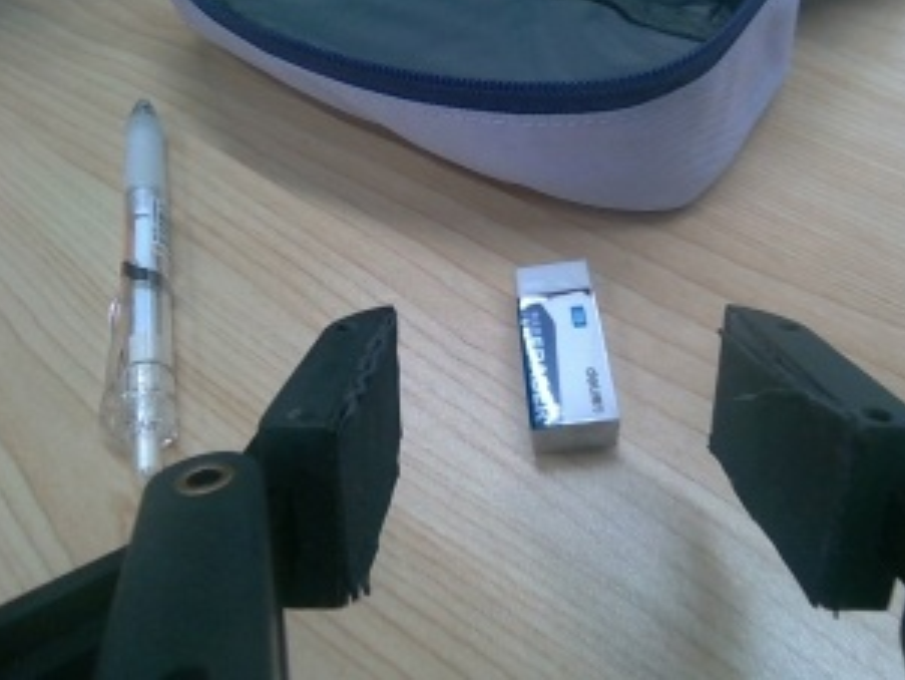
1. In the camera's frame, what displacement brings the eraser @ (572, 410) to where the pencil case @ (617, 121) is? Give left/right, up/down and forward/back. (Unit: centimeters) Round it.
right by 1, then up by 6, then forward by 2
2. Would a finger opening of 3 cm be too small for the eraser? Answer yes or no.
No
